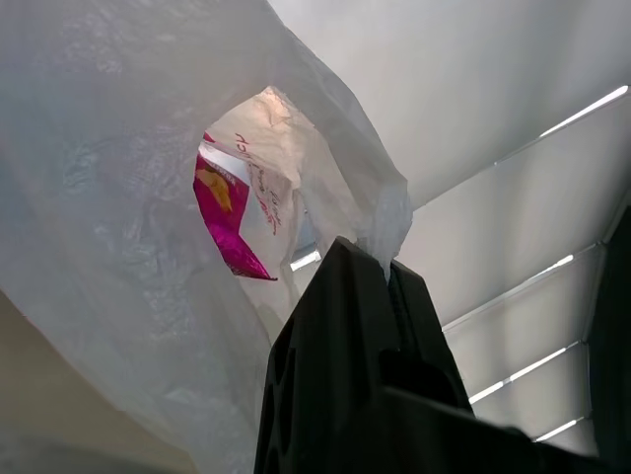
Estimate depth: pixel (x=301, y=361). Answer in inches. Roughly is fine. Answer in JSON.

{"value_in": 3}

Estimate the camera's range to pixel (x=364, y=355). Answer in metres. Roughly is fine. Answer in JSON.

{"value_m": 0.06}

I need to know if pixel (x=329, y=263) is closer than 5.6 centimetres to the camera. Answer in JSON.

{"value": false}

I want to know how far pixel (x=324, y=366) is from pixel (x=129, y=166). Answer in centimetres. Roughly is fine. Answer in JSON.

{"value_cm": 9}

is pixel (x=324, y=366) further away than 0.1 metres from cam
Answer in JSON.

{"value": false}

